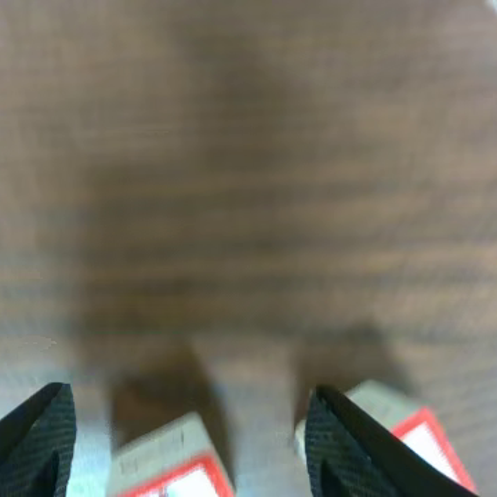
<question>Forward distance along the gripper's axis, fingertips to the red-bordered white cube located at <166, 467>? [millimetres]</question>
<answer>5</answer>
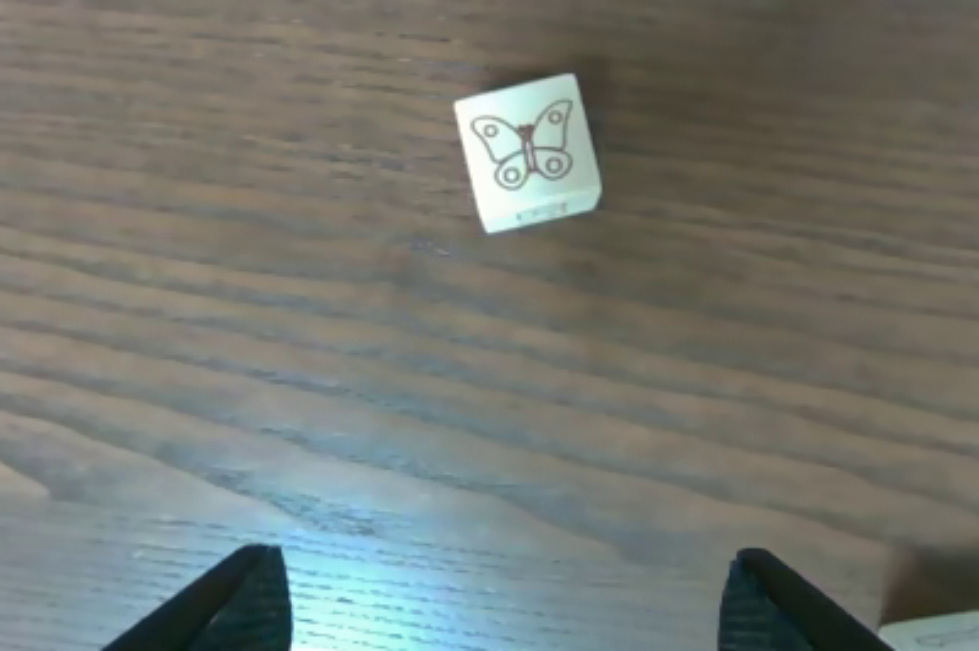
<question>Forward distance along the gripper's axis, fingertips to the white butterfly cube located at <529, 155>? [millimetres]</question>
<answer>117</answer>
